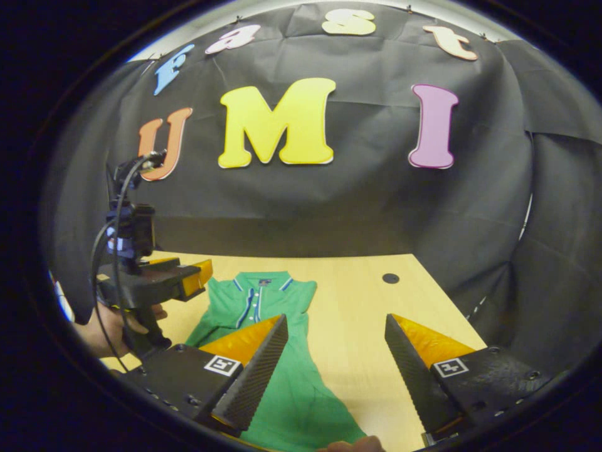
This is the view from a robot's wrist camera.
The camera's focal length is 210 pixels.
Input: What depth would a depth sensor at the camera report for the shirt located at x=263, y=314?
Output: 41.5 centimetres
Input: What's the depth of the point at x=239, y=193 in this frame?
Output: 58.4 centimetres
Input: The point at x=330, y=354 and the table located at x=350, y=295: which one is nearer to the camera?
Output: The point at x=330, y=354
